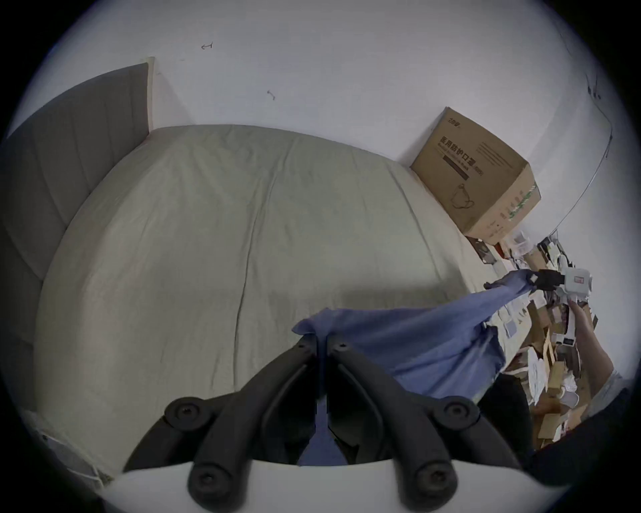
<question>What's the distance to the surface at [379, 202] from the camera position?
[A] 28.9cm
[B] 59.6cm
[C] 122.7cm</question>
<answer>B</answer>
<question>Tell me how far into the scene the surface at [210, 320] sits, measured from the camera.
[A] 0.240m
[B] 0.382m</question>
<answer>A</answer>
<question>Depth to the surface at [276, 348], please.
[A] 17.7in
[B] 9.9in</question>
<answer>B</answer>
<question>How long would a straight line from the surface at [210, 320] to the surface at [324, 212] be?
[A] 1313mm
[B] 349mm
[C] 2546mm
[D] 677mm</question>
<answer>B</answer>
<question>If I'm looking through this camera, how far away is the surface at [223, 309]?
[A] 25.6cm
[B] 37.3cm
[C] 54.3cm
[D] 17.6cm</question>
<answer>A</answer>
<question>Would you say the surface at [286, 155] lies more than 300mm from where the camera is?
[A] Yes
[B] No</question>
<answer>A</answer>
